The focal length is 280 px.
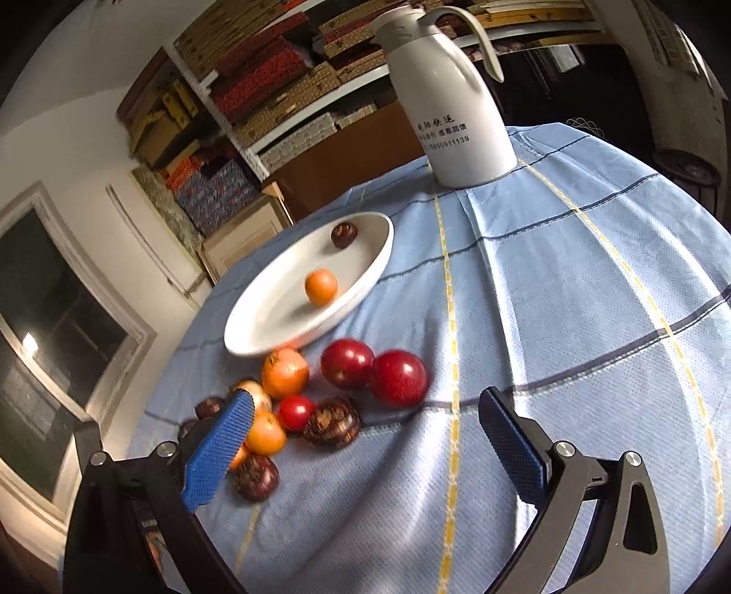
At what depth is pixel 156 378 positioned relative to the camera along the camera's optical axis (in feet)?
3.508

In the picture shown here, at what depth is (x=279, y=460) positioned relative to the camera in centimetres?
19.9

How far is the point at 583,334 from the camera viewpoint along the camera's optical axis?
0.141m

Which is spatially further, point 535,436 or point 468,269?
point 468,269

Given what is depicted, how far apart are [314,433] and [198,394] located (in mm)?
276

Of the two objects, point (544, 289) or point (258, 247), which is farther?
point (258, 247)

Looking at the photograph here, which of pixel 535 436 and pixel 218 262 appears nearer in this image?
pixel 535 436

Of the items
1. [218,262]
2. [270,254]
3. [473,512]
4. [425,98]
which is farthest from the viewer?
[218,262]

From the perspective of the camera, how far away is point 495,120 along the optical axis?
300 mm

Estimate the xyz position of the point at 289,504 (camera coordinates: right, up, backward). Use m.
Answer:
(-0.057, -0.139, -0.163)

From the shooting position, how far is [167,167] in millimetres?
1208

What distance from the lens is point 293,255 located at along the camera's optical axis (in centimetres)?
44.4

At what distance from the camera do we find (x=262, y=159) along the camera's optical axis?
115.5 cm

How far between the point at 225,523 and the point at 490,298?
0.294m

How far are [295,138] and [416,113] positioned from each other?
99.9 centimetres

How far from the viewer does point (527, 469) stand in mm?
64

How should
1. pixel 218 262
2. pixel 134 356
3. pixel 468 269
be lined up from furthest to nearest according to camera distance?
pixel 218 262 → pixel 134 356 → pixel 468 269

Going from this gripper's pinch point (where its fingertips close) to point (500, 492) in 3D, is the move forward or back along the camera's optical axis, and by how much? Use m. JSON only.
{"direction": "back", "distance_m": 0.019}

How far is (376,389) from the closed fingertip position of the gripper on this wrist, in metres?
0.049

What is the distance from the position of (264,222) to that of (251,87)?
2.174 feet

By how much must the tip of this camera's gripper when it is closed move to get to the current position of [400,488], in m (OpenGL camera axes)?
(0.018, -0.063, -0.006)

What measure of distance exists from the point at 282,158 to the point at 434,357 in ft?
4.256

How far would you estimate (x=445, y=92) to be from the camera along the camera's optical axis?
0.907 ft

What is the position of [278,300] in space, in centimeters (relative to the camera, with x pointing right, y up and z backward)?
(-13.1, 1.6, -39.9)

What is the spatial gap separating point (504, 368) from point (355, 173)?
1.160 meters

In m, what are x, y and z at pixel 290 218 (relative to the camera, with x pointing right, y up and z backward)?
(-0.355, 0.428, -1.218)

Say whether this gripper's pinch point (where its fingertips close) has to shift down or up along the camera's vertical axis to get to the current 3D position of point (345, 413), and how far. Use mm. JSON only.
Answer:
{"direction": "down", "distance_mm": 32}
